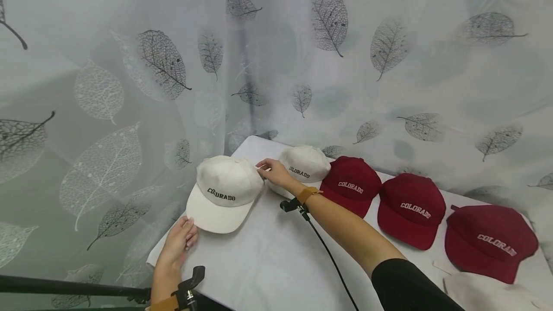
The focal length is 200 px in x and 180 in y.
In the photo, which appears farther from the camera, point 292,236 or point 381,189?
point 381,189

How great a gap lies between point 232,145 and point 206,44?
453 millimetres

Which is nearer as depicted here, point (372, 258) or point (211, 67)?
point (372, 258)

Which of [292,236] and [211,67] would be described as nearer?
[211,67]

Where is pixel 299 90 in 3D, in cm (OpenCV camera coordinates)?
(8.2, -24.0, 68.4)

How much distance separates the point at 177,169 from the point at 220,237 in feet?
0.841

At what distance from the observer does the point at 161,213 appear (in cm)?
54.9

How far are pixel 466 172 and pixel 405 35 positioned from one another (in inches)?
19.80

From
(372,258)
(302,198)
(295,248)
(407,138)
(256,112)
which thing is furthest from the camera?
(256,112)

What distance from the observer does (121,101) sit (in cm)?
29.8

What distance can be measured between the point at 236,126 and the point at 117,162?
511mm

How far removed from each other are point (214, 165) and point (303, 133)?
39.9cm

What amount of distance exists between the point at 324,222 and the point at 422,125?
0.455 metres

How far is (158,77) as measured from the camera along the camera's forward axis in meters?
0.346

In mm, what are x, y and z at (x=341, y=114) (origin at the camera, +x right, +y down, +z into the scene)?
(225, -154, 684)

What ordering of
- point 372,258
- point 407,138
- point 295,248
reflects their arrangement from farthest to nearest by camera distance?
point 407,138, point 295,248, point 372,258

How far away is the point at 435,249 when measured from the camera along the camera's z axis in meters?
0.575

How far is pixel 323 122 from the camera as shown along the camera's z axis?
73.7 centimetres

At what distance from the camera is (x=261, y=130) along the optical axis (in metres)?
0.876

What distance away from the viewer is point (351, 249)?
1.357 feet

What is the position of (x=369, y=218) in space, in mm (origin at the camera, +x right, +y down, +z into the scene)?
(298, 220, 641)

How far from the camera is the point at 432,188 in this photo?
60.1cm

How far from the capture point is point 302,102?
0.707 m
